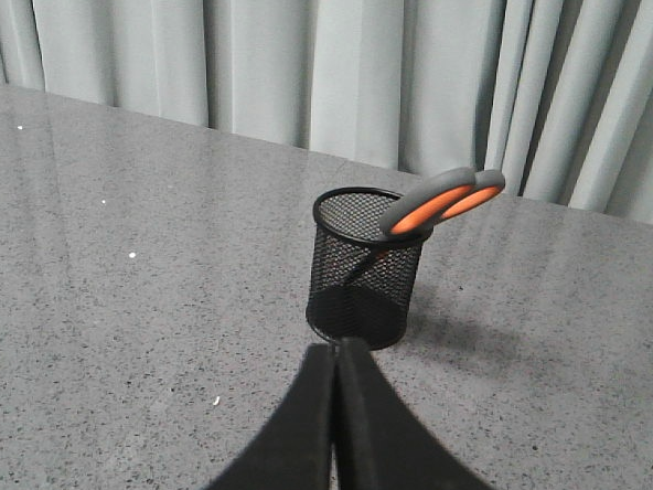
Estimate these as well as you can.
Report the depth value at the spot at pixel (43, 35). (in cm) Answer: around 79.8 centimeters
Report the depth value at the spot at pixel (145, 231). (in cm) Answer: around 51.7 centimeters
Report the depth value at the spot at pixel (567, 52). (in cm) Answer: around 64.7 centimeters
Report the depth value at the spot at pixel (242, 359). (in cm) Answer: around 38.3 centimeters
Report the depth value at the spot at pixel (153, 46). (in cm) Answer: around 76.4 centimeters
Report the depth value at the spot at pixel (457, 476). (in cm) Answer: around 6.7 centimeters
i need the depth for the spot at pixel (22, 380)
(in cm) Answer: around 34.8 centimeters
